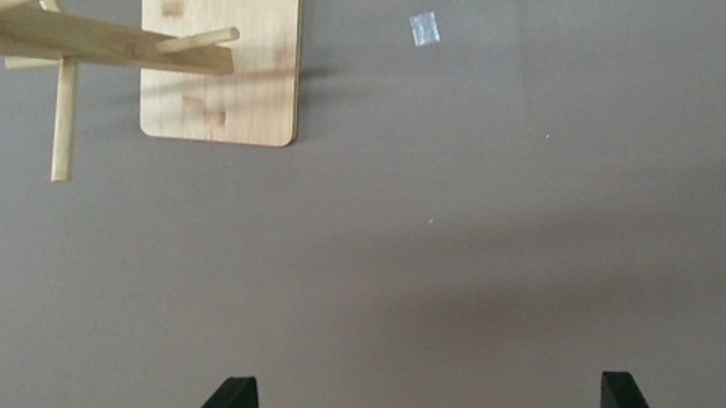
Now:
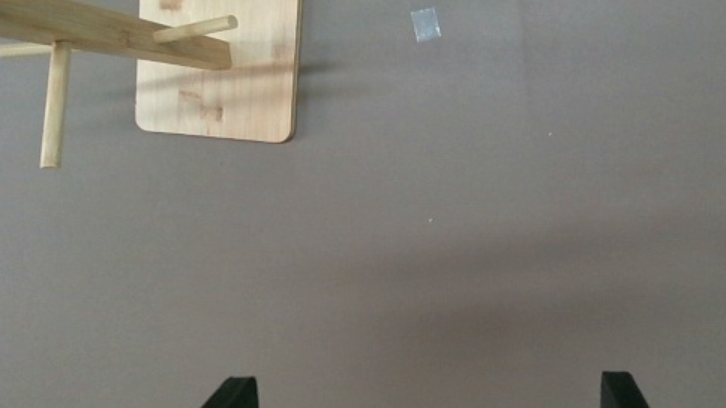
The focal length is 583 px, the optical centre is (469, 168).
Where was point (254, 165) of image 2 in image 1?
[257, 169]
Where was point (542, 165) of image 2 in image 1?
[540, 167]
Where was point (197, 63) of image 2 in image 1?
[200, 70]
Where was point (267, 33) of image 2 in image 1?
[268, 39]
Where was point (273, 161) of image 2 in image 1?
[276, 164]
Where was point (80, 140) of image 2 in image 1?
[85, 145]
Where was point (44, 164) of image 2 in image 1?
[55, 177]
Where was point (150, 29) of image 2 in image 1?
[154, 40]
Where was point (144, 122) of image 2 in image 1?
[149, 127]
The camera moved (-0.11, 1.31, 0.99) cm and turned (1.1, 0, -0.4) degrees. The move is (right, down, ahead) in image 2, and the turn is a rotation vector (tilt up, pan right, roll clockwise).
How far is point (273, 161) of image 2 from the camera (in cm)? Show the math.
Match in image 1: (276, 164)
Lens distortion: small
Without the rotation = (276, 164) rotated by (-1.1, 0, 0.4) degrees = (276, 174)
Shift in y = 174 - 161 = 13 px
Pixels from centre = 174 - 168 = 6 px
Depth = (focal length * move down - pixels from centre * move ahead) / shift = (583 * 1.31 - 6 * 0.99) / 13 = (763.73 - 5.94) / 13 = 757.79 / 13 = 58.3 cm
